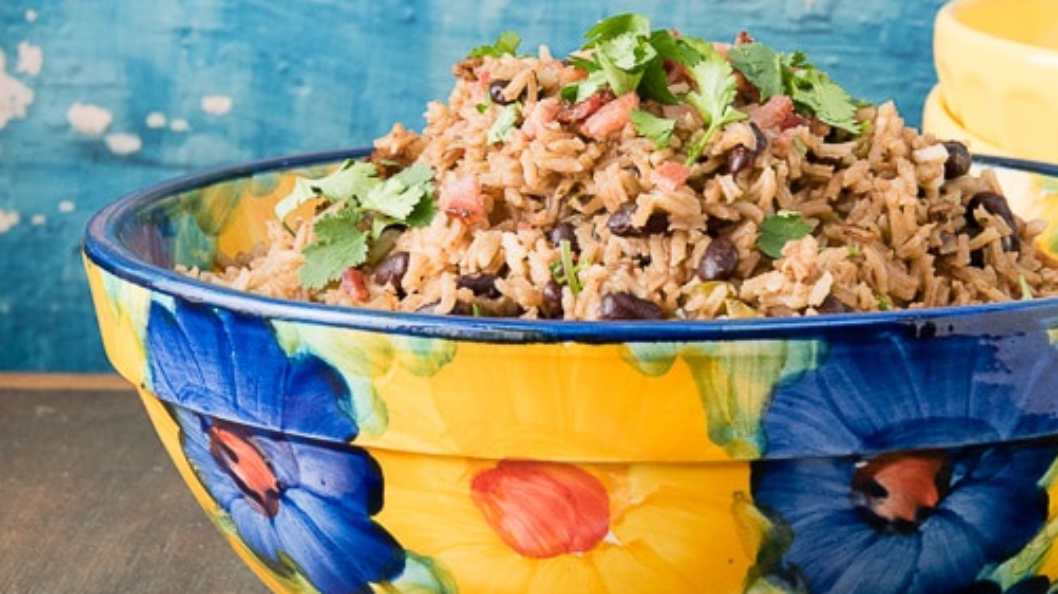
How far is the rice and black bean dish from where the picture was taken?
28.9 inches
